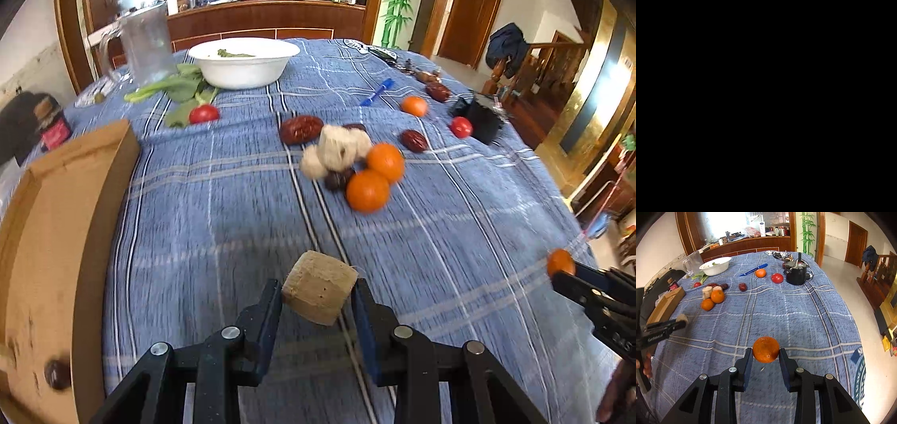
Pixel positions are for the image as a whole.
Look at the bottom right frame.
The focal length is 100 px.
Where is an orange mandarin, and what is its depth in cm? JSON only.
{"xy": [766, 349], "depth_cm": 10.9}
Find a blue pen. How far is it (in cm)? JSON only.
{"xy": [761, 266], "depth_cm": 33.2}
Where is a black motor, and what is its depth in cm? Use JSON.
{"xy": [796, 275], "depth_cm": 21.9}
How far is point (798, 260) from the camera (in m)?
0.208
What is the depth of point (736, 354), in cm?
15.4
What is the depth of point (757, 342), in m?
0.117
